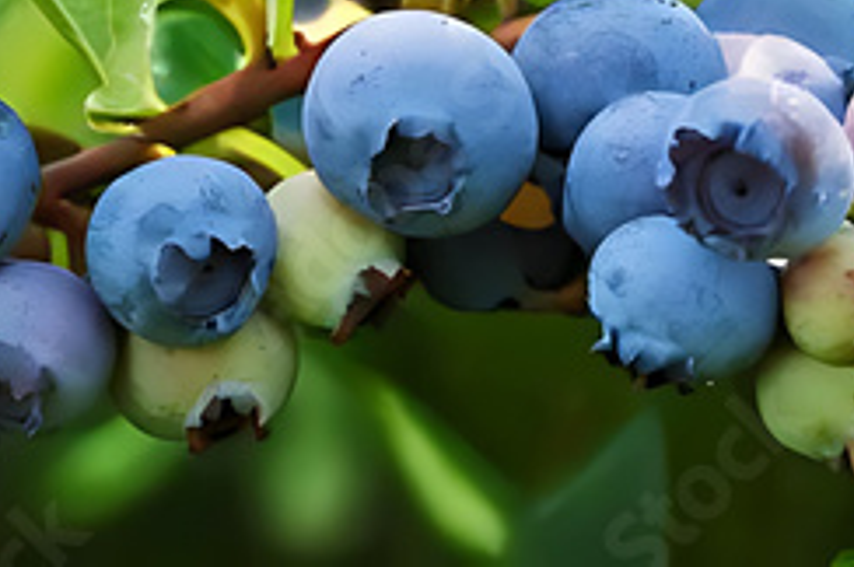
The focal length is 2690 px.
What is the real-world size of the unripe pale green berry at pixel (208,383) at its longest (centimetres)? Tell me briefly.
I make the unripe pale green berry at pixel (208,383) about 1.2 centimeters.
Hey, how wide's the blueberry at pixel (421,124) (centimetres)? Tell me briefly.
I'd estimate 1.5 centimeters.
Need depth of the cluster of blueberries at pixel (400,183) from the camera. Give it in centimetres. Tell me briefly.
It's 17.2 centimeters away.
